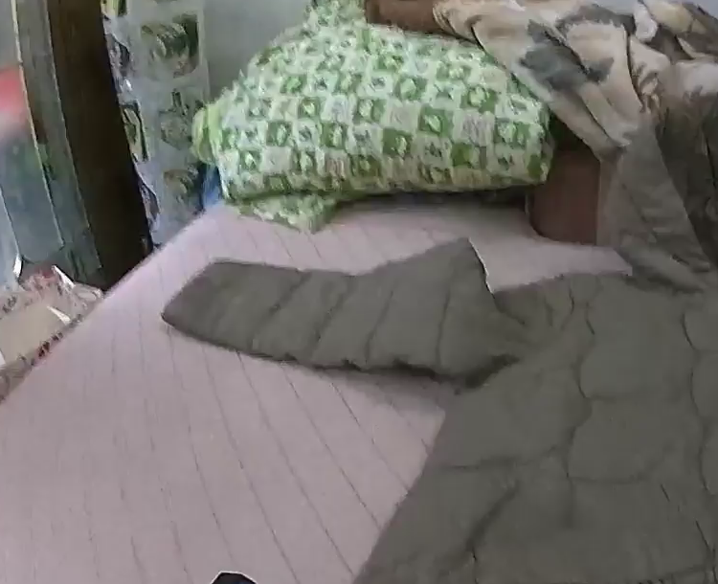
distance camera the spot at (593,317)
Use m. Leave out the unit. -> 0.539
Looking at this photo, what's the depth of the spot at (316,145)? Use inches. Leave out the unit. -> 32.2
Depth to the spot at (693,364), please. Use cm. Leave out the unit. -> 45.9
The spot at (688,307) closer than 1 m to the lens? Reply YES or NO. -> YES
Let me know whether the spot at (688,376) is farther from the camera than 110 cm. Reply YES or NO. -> NO
